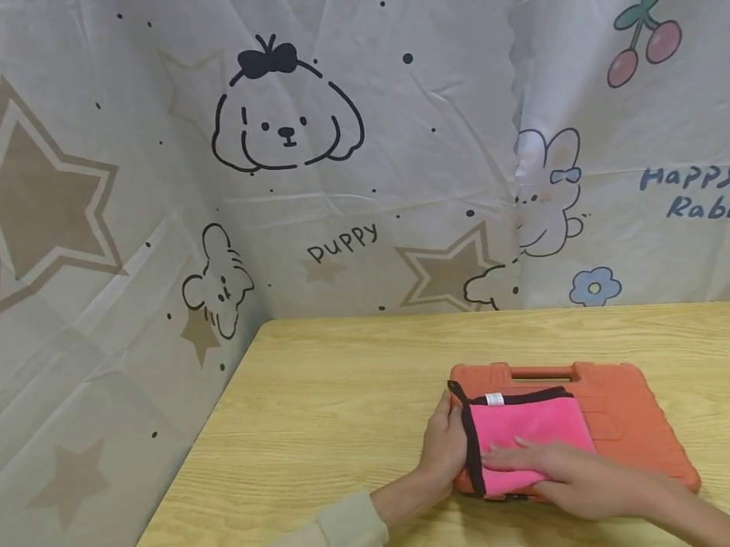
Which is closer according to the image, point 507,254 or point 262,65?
point 262,65

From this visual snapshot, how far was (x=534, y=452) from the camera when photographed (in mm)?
376

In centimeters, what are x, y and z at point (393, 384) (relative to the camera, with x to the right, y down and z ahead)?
(4.8, 20.5, 62.7)

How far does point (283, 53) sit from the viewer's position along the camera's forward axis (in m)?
0.527

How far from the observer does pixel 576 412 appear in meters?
0.437

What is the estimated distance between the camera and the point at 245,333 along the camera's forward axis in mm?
789

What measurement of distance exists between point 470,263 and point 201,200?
0.489 metres

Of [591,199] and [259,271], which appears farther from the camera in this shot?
[259,271]

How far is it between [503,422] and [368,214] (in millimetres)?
404

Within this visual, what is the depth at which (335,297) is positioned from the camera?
2.522 feet

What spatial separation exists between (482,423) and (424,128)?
460mm

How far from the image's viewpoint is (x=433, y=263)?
2.248 ft

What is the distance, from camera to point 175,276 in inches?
24.33

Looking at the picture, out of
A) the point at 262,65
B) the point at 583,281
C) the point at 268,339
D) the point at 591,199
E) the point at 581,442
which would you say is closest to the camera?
the point at 581,442

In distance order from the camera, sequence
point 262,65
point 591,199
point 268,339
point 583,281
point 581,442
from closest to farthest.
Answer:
point 581,442
point 262,65
point 591,199
point 583,281
point 268,339

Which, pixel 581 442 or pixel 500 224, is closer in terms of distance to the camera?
pixel 581 442

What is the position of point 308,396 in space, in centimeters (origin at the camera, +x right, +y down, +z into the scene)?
(-9.1, 22.6, 63.4)

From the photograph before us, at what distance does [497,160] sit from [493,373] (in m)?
0.358

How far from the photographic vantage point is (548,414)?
1.452 feet

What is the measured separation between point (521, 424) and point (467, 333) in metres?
0.263

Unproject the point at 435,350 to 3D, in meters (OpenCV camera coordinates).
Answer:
(0.128, 0.154, 0.671)

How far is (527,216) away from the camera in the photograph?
0.616 meters

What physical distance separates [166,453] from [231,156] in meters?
0.490
